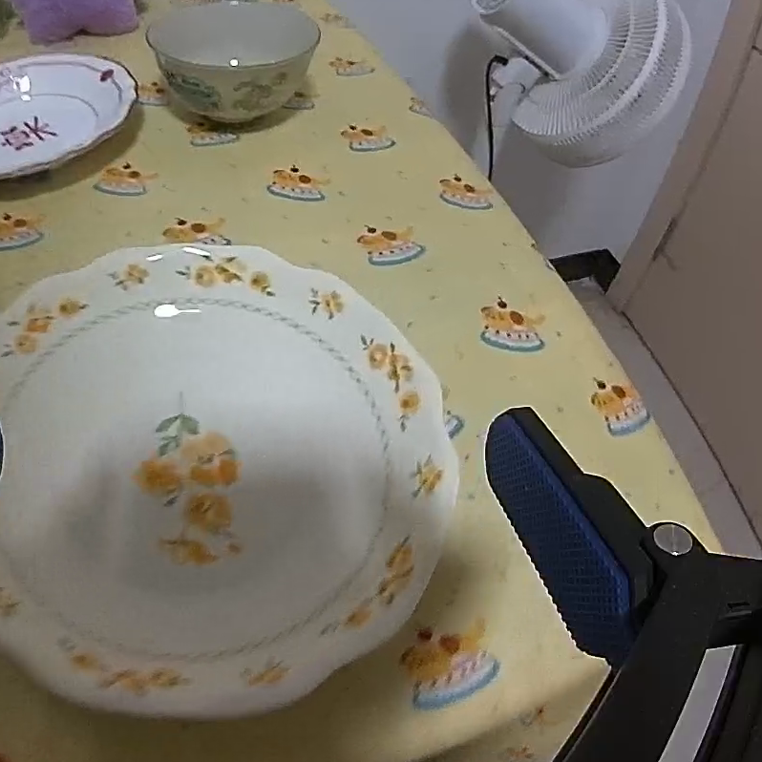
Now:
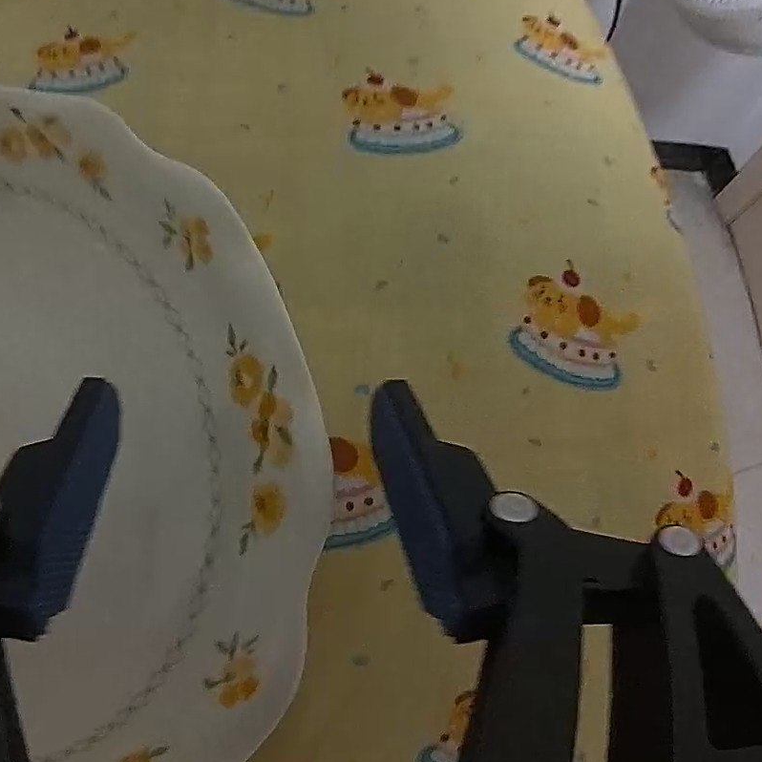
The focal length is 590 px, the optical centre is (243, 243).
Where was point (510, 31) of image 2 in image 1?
[435, 190]
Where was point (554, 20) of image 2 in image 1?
[458, 178]
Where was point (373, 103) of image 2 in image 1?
[375, 242]
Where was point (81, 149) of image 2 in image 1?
[253, 272]
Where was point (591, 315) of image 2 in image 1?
[518, 319]
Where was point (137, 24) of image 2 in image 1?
[223, 213]
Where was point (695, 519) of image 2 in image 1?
[616, 399]
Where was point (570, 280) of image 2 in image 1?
[501, 305]
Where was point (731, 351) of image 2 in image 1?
[655, 411]
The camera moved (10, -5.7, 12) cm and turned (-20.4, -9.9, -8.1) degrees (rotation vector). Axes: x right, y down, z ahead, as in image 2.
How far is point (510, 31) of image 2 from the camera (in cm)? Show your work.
Same point in image 1: (435, 190)
Lens distortion: too large to triangulate
Depth by eye ~ 20.4 cm
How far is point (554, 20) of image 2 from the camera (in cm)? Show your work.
Same point in image 1: (458, 178)
Lens distortion: too large to triangulate
Depth by eye ~ 20.8 cm
